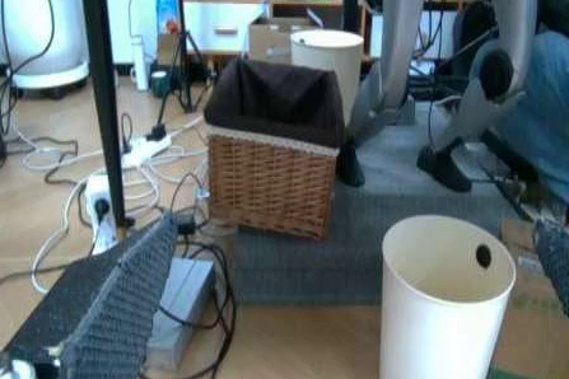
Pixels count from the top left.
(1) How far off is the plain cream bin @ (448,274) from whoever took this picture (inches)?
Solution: 33.0 in
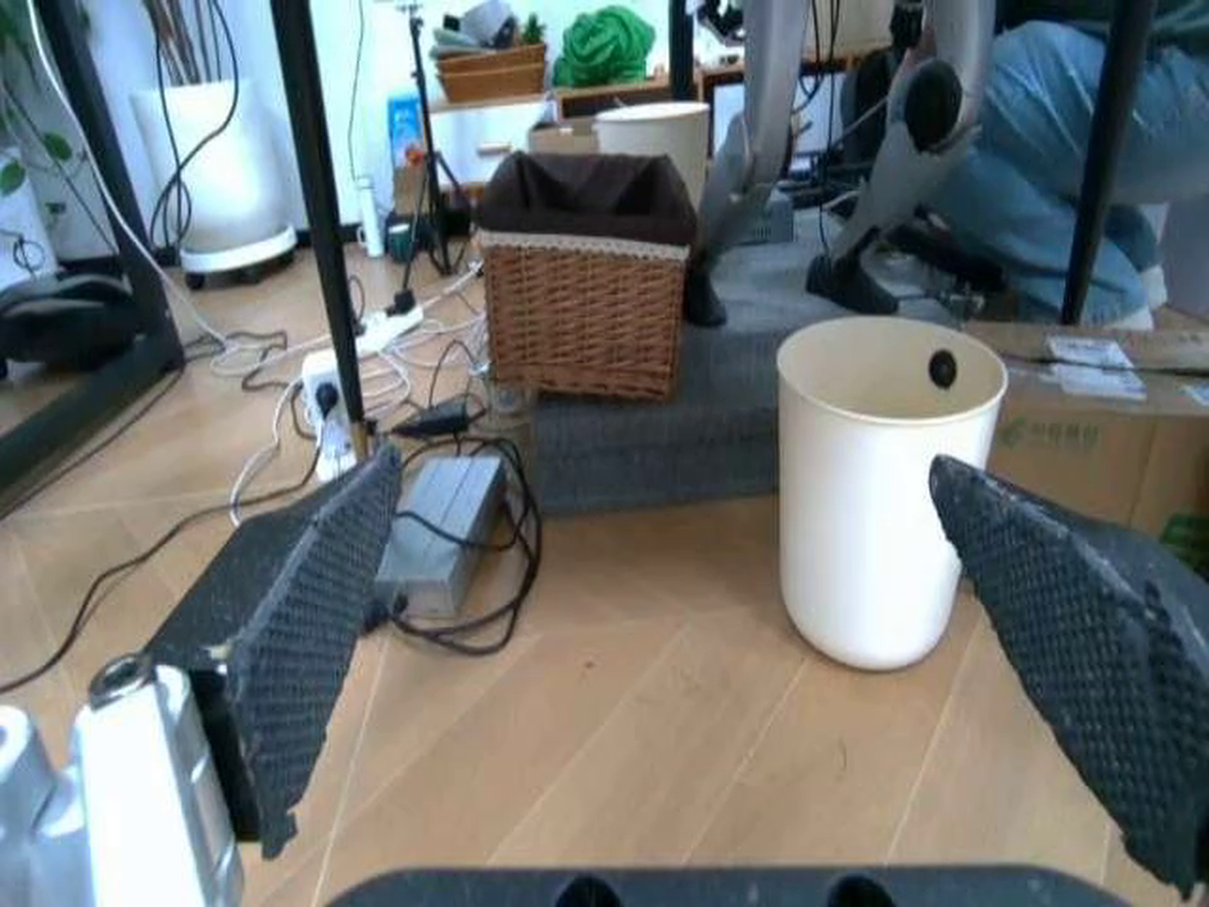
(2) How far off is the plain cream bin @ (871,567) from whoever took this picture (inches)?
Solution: 24.8 in
